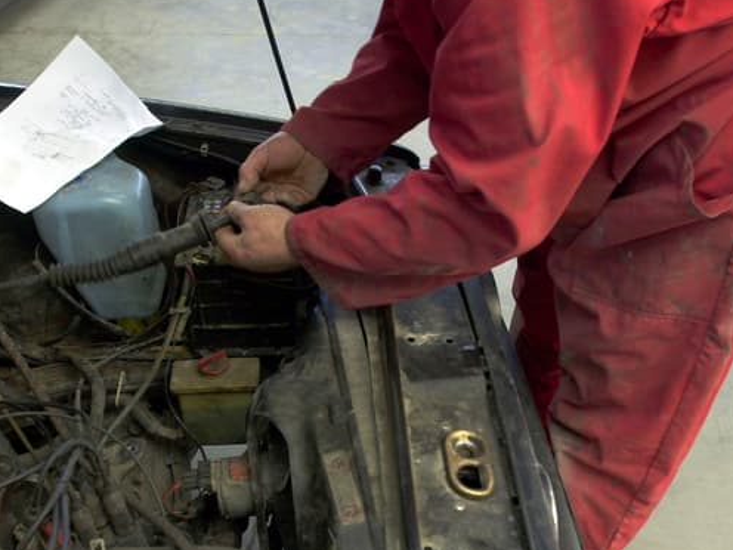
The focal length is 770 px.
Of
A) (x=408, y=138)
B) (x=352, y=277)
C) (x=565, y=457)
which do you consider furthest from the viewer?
(x=408, y=138)

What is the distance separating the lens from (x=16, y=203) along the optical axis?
1177 mm

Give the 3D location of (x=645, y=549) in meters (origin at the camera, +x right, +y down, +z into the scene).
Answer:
(0.62, 0.61, 1.71)

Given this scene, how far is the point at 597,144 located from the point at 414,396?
0.36 m

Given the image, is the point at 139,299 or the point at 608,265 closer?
the point at 608,265

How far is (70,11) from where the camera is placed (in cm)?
403

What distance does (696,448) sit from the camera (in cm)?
192

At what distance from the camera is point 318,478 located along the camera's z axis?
923 mm

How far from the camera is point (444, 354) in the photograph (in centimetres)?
101

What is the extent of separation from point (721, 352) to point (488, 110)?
20.2 inches

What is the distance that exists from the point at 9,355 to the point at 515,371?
706 mm

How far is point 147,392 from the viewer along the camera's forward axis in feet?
4.05

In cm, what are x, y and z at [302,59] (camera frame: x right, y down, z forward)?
(-31, -102, 368)

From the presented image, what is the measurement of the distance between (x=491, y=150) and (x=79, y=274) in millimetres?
598

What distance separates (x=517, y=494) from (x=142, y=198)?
74 centimetres

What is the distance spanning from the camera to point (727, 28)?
0.84 metres

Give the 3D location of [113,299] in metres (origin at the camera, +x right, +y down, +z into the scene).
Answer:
(-0.42, 0.04, 1.26)

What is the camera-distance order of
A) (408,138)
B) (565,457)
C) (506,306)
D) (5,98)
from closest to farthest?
1. (565,457)
2. (5,98)
3. (506,306)
4. (408,138)

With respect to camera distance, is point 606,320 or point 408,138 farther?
point 408,138

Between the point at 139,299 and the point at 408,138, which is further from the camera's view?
the point at 408,138

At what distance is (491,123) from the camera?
771 millimetres

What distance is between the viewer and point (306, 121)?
122 centimetres

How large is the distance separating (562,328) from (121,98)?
0.86 m
